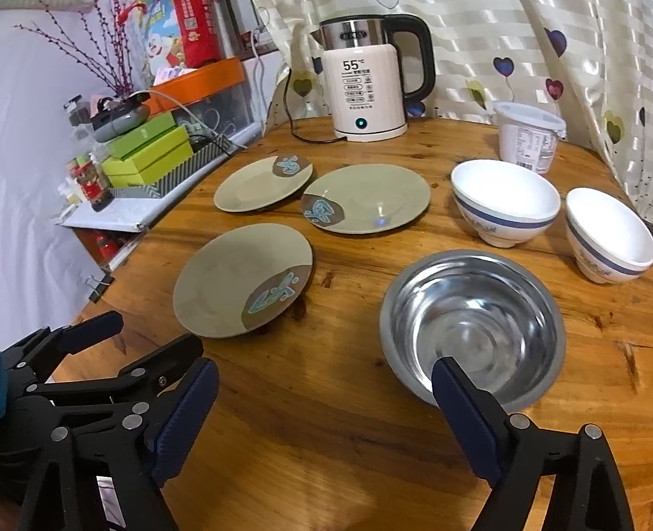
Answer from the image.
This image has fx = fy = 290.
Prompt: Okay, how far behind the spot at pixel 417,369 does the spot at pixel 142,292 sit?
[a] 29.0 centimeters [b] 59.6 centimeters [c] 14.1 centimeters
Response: [c]

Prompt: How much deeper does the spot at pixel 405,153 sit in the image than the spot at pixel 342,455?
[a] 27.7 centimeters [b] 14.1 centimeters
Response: [a]

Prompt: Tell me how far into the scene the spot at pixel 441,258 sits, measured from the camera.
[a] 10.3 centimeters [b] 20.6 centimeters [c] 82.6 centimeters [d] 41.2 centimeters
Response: [b]

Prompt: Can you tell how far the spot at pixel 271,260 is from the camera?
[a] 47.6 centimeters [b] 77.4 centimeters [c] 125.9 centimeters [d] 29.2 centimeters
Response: [d]

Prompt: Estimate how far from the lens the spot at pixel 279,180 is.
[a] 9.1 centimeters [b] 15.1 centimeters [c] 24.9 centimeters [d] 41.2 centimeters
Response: [d]

